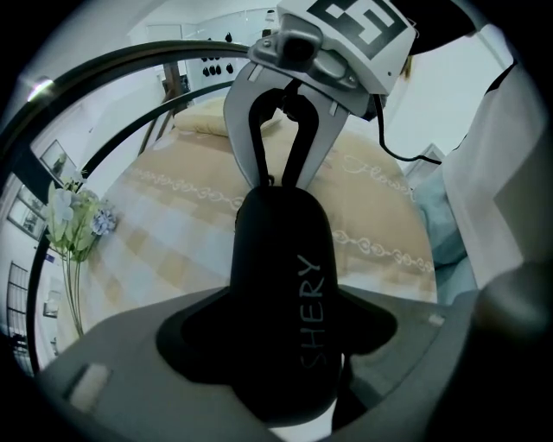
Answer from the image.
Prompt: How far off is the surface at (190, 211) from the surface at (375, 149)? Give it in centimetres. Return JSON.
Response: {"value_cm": 39.0}

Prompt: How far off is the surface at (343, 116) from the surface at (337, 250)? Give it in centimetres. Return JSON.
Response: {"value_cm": 12.1}

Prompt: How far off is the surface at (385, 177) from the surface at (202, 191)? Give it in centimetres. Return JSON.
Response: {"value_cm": 30.0}

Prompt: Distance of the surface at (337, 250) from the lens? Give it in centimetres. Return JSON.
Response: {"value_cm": 12.1}

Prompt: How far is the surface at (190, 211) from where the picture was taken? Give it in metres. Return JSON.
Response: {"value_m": 0.132}

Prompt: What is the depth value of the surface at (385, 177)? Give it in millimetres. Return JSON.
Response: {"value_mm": 192}

